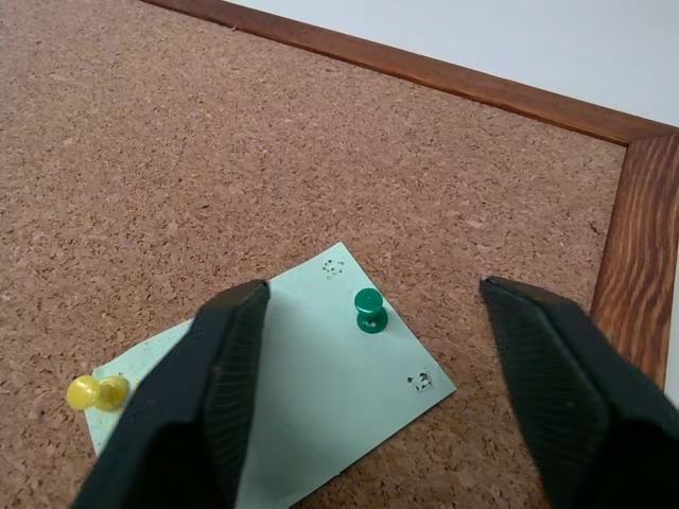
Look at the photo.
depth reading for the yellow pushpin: 3.3 in.
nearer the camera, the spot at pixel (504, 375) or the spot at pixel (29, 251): The spot at pixel (504, 375).
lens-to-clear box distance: Not in the image.
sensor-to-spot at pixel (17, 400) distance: 3.7 in.
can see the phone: NO.
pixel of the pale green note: (319, 393)
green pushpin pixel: (367, 310)
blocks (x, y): No blocks in view.
